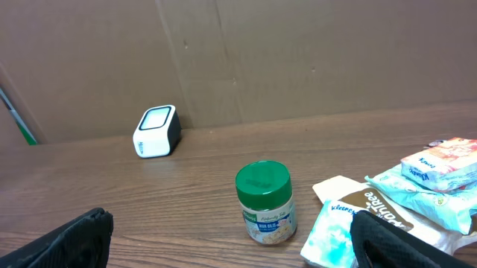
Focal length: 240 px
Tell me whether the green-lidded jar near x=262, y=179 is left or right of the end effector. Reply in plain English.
Right, I think.
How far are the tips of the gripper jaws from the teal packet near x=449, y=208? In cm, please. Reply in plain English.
23.1 cm away.
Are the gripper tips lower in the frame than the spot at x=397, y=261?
No.
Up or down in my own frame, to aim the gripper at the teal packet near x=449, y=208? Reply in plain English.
In the gripper's own frame, the vertical direction toward the teal packet near x=449, y=208 is down.
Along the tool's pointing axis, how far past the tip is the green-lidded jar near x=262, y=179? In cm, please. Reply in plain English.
That'd be 16.0 cm.
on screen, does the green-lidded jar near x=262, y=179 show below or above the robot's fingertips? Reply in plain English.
The green-lidded jar near x=262, y=179 appears above the robot's fingertips in the image.
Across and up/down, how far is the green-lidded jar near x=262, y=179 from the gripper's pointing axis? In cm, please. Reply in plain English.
You'd move 2.9 cm to the right and 9.4 cm down.
